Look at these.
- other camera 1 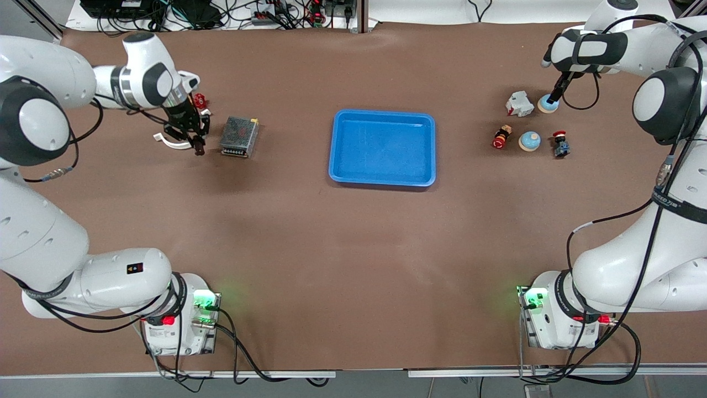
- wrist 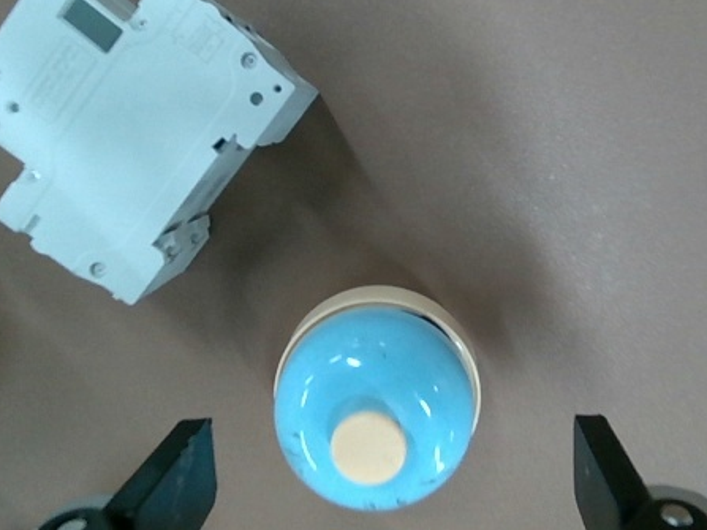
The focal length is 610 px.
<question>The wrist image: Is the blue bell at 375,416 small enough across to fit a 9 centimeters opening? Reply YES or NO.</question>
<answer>YES</answer>
